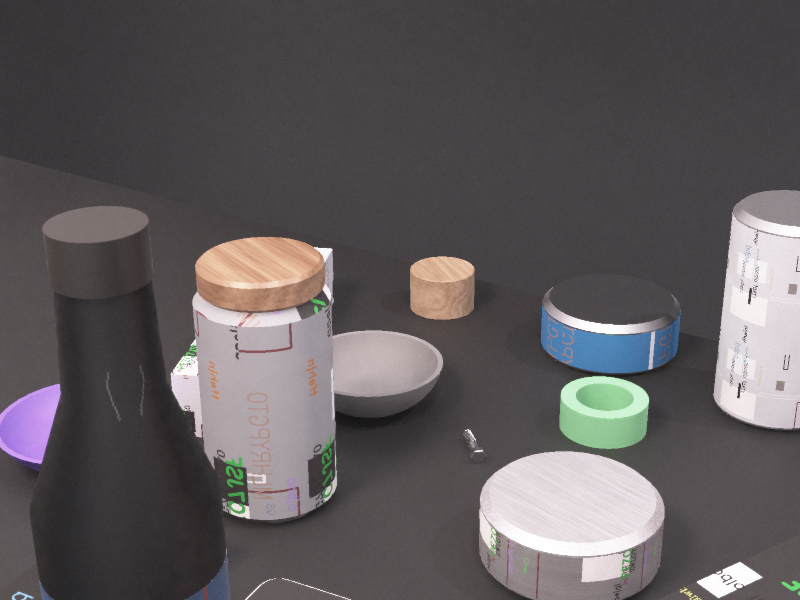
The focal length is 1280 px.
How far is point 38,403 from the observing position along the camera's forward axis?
716mm

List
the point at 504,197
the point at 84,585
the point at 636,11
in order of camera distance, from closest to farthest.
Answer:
the point at 84,585, the point at 636,11, the point at 504,197

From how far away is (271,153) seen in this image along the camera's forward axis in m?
1.392

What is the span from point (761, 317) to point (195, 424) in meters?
0.313

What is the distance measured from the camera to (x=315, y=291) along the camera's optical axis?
598mm

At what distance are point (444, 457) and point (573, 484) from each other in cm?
10.7

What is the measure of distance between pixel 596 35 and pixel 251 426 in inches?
25.11

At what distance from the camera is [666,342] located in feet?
2.538

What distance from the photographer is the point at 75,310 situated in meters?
0.366

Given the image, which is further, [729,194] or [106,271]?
[729,194]

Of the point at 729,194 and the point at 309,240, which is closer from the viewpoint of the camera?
the point at 309,240

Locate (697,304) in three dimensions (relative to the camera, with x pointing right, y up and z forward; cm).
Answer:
(26.8, -0.4, 115.4)

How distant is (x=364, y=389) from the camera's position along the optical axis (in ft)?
2.475

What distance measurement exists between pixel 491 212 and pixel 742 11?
1.050 ft

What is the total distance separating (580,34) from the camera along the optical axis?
1129 mm

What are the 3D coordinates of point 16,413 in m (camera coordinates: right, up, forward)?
(-0.210, -0.062, 0.703)

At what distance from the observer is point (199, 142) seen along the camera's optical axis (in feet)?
4.760
